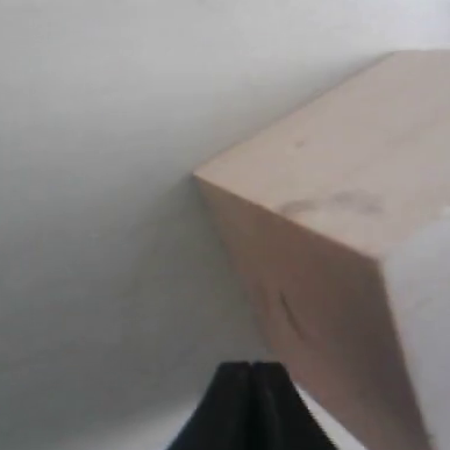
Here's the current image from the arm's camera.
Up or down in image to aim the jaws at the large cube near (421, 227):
up
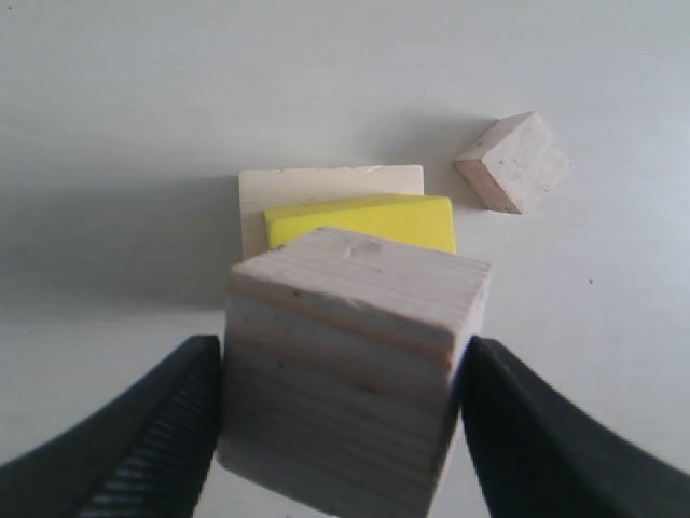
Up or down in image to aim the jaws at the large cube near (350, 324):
up
